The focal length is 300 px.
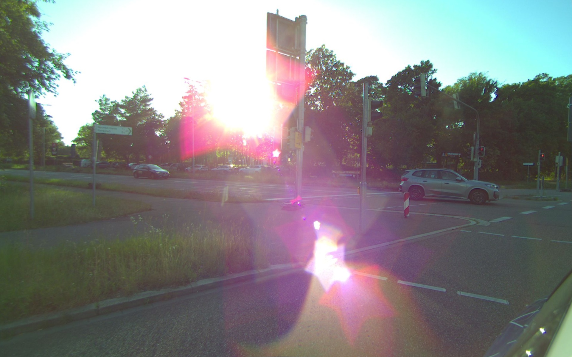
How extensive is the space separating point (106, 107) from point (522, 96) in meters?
68.3

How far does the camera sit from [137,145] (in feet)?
171

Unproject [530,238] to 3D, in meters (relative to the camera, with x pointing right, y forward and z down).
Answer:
(5.69, 6.78, 1.39)

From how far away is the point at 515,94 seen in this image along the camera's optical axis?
165ft

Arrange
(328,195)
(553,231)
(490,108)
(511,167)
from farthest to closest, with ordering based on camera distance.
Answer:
(511,167), (490,108), (328,195), (553,231)

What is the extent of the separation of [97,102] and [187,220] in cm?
5501

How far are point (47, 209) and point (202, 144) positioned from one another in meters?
72.1

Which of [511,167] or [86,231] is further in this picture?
[511,167]

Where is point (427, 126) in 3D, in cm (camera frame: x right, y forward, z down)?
(1998, 4068, -642)

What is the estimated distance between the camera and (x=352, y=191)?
62.4 feet

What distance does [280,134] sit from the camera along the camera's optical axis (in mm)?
11966

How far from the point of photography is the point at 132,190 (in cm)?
1627

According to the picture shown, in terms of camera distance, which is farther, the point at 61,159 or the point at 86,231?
the point at 61,159

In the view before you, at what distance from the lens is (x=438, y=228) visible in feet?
25.4

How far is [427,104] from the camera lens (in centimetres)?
4254

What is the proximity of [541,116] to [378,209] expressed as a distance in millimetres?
47726

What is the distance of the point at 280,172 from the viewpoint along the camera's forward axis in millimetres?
46692

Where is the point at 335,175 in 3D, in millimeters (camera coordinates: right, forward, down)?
(7469, 41744, 55)

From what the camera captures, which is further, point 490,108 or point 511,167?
point 511,167

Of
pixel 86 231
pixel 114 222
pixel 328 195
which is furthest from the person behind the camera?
pixel 328 195

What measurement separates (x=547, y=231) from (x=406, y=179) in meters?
8.03

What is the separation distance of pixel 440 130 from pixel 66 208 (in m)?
45.0

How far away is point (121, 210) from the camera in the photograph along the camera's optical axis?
8.60 metres
